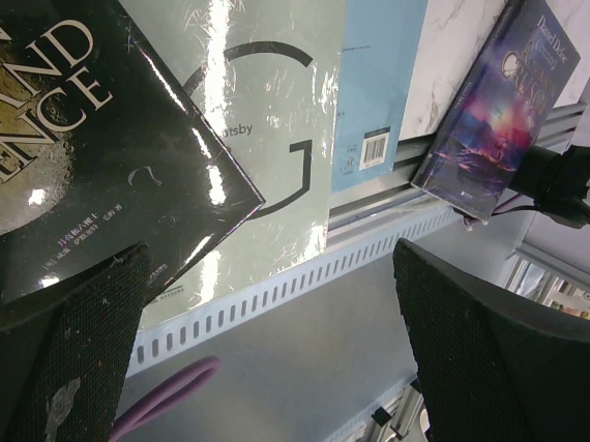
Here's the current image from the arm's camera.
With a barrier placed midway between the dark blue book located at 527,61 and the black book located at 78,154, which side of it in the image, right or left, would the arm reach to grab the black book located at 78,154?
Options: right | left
left
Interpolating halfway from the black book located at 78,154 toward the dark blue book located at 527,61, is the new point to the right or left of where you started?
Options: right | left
right
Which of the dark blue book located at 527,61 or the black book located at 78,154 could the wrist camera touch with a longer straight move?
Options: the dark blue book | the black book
the dark blue book
